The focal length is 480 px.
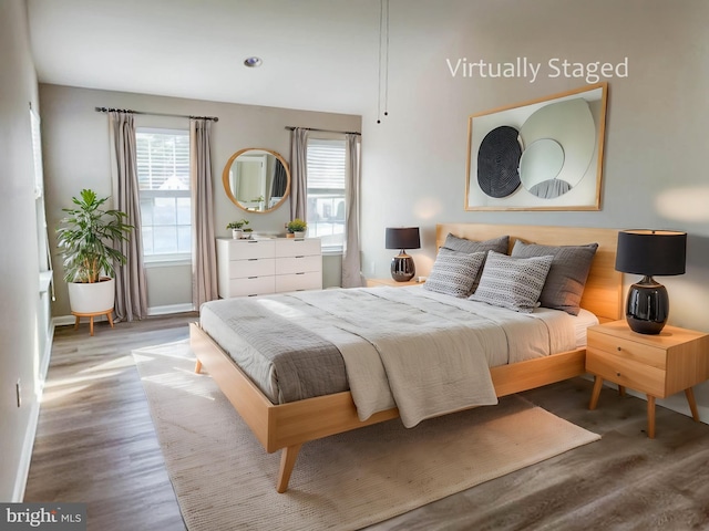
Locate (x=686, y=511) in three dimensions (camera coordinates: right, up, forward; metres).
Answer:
(1.41, -1.05, 2.04)

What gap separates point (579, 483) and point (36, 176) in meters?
4.38

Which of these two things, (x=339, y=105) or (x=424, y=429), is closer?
(x=424, y=429)

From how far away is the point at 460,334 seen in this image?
8.95 feet

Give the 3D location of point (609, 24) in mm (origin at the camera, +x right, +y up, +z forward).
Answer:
(1730, 1632, 3262)

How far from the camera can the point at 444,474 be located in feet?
7.57

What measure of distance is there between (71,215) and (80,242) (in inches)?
21.8

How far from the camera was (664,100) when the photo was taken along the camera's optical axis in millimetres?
2994

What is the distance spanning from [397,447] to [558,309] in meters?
1.54

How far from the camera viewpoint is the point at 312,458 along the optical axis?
8.03 ft

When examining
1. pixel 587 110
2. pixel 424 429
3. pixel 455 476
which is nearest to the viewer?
pixel 455 476

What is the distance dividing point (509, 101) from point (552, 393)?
7.78ft

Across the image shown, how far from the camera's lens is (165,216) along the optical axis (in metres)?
5.54

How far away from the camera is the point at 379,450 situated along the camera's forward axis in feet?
8.29

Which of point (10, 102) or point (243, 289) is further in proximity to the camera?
point (243, 289)

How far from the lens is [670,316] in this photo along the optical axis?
9.98 ft

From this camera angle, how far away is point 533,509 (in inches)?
80.6

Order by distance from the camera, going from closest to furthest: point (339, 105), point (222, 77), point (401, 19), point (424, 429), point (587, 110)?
point (424, 429) < point (587, 110) < point (401, 19) < point (222, 77) < point (339, 105)

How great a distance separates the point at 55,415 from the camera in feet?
9.53

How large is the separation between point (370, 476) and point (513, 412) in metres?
1.16

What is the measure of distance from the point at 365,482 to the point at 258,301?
167cm

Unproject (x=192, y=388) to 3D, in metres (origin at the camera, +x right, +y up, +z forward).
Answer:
(-1.12, -0.85, 3.32)

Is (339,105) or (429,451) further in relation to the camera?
(339,105)
